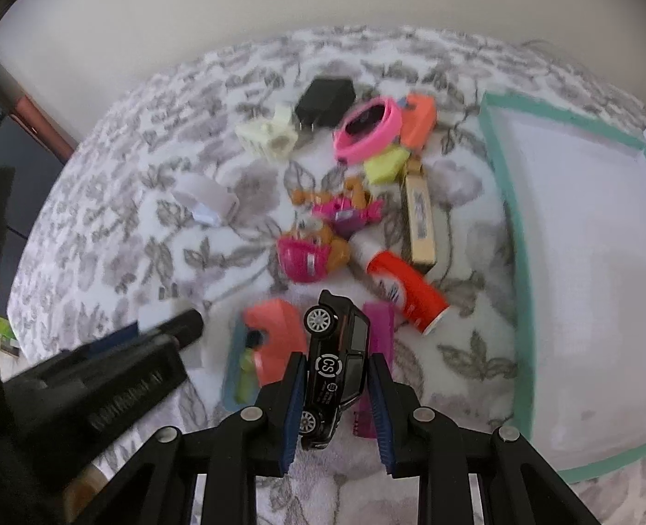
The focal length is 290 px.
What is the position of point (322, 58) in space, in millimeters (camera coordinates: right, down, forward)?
(-3, -279, 315)

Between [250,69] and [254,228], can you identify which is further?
[250,69]

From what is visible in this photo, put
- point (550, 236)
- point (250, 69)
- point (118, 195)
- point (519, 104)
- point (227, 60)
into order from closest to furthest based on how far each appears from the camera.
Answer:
point (550, 236) → point (519, 104) → point (118, 195) → point (250, 69) → point (227, 60)

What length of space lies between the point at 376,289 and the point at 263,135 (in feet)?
0.52

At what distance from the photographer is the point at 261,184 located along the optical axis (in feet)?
0.78

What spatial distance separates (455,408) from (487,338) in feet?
0.15

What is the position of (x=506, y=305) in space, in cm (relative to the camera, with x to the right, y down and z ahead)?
(11.5, 2.5, 15.2)

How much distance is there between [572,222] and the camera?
15.5cm

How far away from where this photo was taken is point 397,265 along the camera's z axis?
15.6 centimetres

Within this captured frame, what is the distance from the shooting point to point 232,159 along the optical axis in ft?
0.86

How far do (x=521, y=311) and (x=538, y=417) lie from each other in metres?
0.07

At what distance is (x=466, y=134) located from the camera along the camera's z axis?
0.21 metres

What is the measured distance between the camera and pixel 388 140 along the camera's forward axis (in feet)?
0.64

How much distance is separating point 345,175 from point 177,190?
134 mm

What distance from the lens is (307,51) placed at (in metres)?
0.34

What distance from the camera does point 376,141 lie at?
0.19 meters

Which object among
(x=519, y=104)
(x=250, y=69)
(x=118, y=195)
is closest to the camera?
(x=519, y=104)

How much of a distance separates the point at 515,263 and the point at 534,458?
0.13 m

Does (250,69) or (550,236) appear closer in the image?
(550,236)

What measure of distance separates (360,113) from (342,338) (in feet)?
0.61

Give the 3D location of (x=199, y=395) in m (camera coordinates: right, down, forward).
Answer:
(-0.090, 0.093, 0.174)

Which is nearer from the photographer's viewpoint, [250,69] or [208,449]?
[208,449]

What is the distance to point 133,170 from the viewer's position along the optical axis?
1.042 ft
